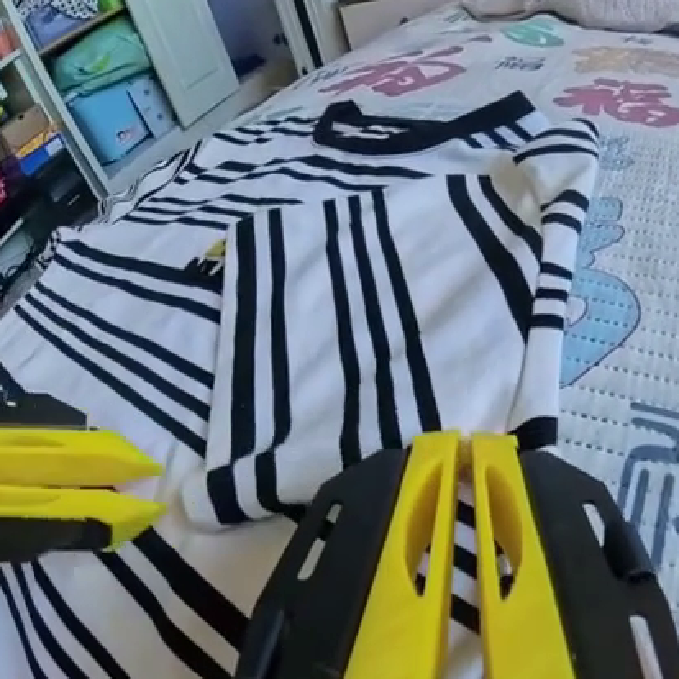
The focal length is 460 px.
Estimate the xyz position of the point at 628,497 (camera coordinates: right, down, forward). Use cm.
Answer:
(10.4, 5.5, 13.7)

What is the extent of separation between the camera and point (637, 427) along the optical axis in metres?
0.153

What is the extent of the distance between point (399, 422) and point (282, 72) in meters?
2.665

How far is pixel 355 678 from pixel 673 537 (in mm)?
132

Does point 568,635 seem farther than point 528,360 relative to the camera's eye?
No

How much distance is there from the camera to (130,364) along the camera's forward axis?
11.93 inches

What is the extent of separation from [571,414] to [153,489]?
0.671 ft

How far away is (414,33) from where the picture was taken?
0.805 m

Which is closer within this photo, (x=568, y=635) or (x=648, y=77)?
(x=568, y=635)

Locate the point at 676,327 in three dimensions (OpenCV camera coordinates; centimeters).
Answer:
(15.3, -1.3, 17.7)

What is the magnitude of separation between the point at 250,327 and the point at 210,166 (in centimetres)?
31.9

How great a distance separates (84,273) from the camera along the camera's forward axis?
0.443 m

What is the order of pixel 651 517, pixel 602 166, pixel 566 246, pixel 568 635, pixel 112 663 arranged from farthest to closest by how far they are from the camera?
pixel 602 166, pixel 566 246, pixel 112 663, pixel 651 517, pixel 568 635

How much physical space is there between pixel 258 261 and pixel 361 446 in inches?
6.55

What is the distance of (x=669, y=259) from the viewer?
206mm

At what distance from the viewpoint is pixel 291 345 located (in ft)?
0.831

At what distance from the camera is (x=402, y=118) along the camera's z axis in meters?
0.412

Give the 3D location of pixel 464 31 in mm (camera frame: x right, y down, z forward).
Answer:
(181, -554, 724)

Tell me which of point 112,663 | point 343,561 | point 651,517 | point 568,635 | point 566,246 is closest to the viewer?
point 568,635

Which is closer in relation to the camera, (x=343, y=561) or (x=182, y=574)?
(x=343, y=561)

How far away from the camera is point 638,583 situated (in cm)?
5.8

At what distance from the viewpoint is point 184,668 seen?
0.156 metres

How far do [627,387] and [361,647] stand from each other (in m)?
0.161
